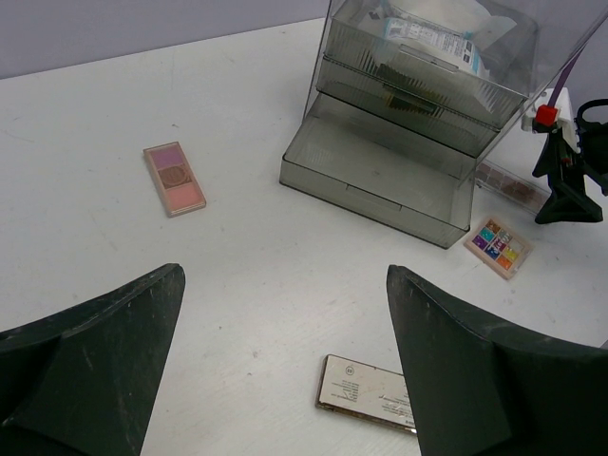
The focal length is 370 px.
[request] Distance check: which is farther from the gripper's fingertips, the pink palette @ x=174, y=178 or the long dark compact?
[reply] The pink palette.
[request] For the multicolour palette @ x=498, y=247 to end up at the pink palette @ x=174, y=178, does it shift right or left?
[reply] Left.
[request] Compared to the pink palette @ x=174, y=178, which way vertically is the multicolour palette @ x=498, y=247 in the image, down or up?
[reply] Down.
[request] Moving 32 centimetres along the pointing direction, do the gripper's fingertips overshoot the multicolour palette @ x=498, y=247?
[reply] Yes.
